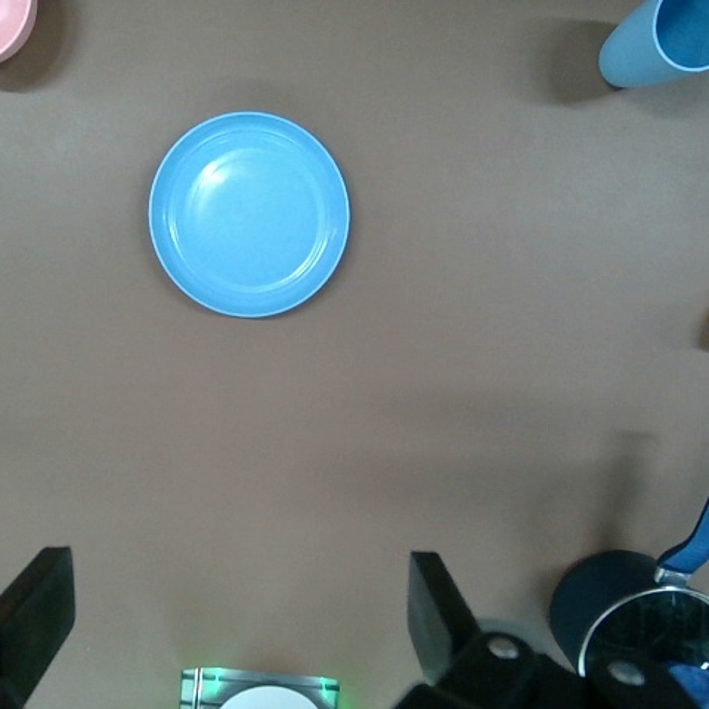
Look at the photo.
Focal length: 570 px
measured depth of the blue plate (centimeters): 57.6
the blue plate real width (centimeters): 19.9
